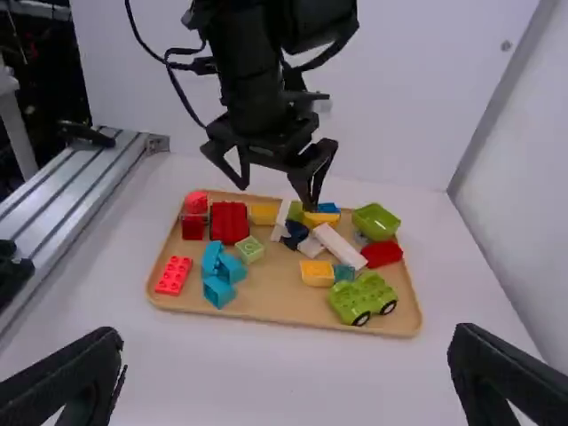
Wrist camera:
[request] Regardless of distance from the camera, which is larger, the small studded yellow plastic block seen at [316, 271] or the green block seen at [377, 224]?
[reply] The green block
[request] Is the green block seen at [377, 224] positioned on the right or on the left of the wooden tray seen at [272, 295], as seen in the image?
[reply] Right
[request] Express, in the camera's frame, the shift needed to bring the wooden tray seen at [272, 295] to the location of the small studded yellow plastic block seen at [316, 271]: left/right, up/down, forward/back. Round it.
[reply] Right by 6 cm / up by 3 cm / forward by 2 cm
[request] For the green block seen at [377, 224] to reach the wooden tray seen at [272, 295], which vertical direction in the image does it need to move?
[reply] Down
